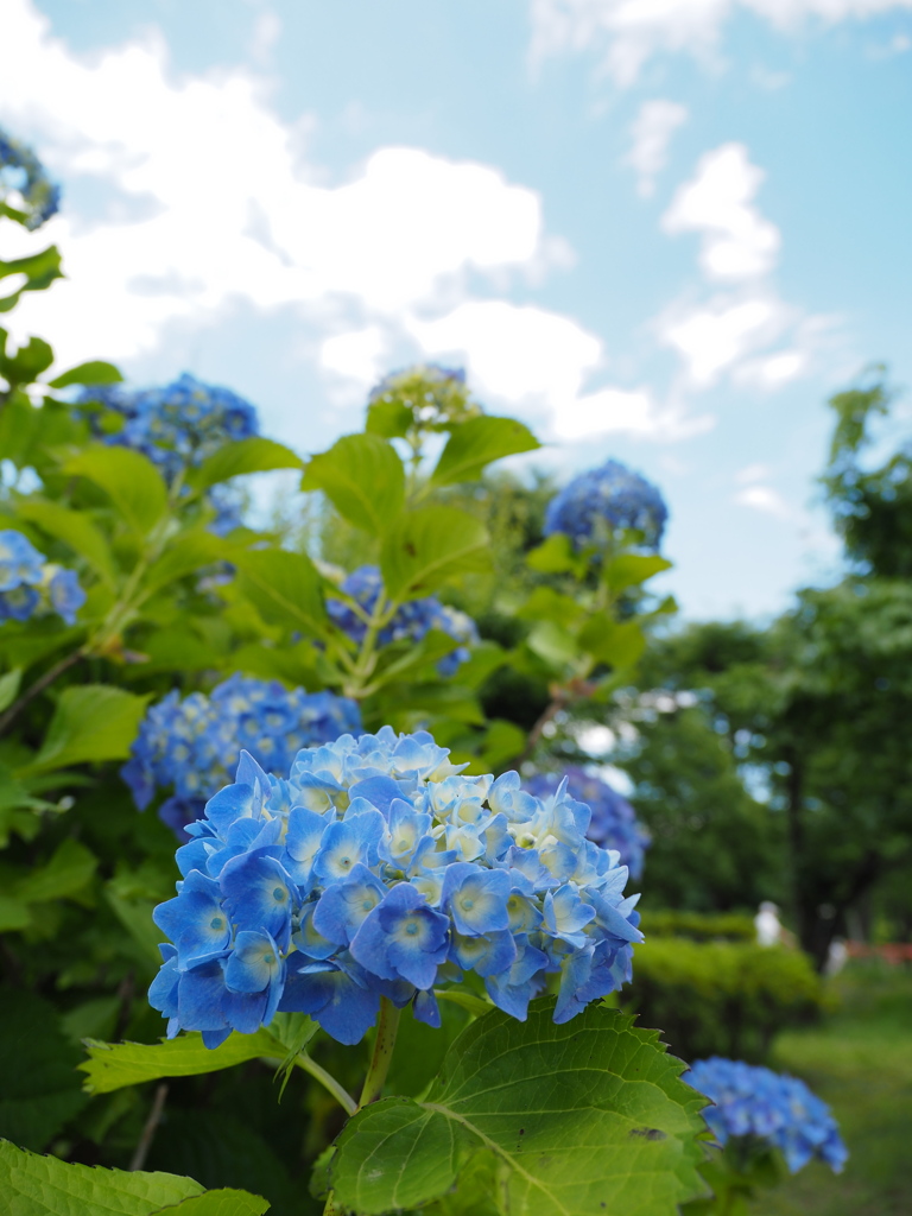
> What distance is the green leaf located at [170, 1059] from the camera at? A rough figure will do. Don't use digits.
Thirty-seven centimetres.
